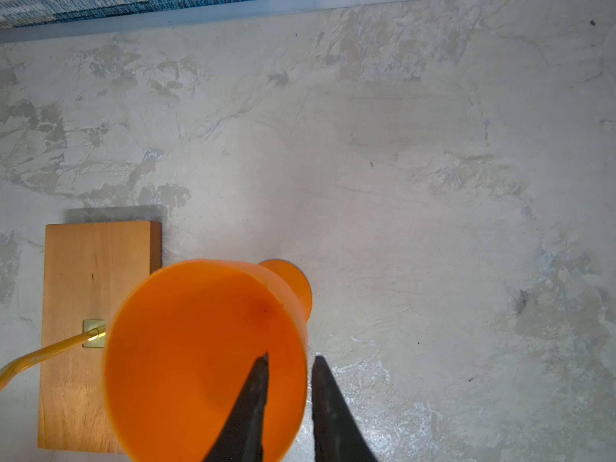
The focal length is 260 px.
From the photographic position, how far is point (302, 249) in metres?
0.266

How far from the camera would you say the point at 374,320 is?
0.260m

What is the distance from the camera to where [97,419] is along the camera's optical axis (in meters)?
0.244

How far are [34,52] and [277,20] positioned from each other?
0.994ft

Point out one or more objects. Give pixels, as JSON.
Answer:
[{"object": "orange wine glass", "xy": [196, 352]}]

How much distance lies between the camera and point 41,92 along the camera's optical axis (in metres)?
0.289

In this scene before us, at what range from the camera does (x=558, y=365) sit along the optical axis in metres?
0.252

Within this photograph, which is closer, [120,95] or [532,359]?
[532,359]

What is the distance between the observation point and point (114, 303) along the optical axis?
249 millimetres

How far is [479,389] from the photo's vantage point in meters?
0.253

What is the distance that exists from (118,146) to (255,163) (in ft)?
0.534

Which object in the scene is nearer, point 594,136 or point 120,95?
point 594,136

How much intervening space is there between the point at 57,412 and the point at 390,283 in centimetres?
35.5

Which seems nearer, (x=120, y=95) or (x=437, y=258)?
(x=437, y=258)

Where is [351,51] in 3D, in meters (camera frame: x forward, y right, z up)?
(0.276, 0.045, 0.177)

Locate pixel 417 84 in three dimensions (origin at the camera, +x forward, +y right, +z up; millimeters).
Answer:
(271, 110, 140)

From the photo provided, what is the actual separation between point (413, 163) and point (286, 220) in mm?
138

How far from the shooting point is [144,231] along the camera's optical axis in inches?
9.93
